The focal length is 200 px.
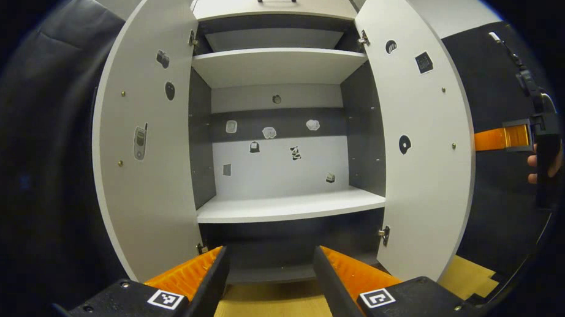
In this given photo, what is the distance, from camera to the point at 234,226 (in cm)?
63.0

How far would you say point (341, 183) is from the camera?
2.301ft

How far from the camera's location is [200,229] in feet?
1.33

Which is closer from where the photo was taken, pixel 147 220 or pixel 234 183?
pixel 147 220

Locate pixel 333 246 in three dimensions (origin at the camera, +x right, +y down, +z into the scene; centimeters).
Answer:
(16.3, 31.2, 54.3)

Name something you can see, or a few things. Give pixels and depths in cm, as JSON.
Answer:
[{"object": "white shelves", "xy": [290, 207], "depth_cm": 47.7}]

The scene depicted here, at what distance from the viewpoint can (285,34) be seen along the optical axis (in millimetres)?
542

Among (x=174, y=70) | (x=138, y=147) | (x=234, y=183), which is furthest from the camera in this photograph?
(x=234, y=183)

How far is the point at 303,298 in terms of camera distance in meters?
0.46

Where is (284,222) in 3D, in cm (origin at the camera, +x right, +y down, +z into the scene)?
(1.0, 25.6, 65.9)

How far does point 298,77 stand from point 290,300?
82.6cm

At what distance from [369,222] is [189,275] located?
0.53 m

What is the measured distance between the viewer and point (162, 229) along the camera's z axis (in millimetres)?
239

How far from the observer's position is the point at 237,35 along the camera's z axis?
0.52m

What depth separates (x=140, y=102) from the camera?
207 mm

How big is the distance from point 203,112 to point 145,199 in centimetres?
41.5

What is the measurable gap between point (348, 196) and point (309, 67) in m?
0.45

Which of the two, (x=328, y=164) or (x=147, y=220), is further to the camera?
(x=328, y=164)
